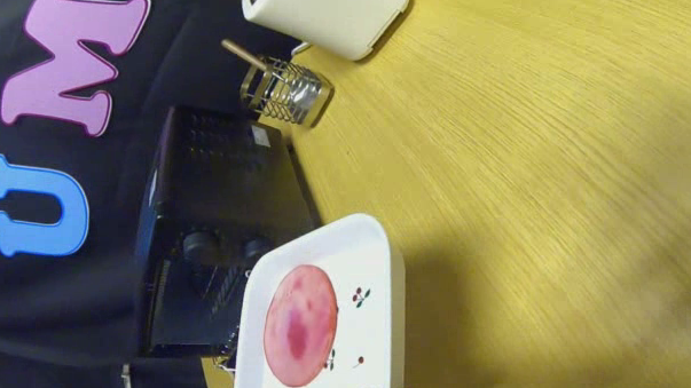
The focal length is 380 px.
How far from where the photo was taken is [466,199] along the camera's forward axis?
0.28 metres

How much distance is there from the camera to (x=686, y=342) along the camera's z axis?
0.396 ft

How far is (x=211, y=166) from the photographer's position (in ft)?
1.30

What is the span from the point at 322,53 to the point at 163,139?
302 millimetres

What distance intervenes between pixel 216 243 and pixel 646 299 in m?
0.35

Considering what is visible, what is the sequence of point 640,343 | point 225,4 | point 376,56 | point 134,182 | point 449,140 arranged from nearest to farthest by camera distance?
1. point 640,343
2. point 449,140
3. point 376,56
4. point 225,4
5. point 134,182

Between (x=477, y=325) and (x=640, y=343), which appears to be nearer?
(x=640, y=343)

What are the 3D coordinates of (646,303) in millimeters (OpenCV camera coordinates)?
(165, 64, 149)

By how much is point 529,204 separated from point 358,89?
290mm

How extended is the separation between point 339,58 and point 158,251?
1.240 feet

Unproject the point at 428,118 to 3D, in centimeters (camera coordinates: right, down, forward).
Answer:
(7.4, -8.2, 33.6)

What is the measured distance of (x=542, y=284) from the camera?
20.9 centimetres

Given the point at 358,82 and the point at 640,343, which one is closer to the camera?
the point at 640,343

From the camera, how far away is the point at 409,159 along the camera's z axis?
0.34 meters

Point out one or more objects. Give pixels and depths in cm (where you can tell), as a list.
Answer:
- food (300,326)
- oven (201,244): 33.3 cm

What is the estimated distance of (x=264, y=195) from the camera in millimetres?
403

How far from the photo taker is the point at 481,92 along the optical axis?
11.40 inches

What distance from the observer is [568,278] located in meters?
0.20
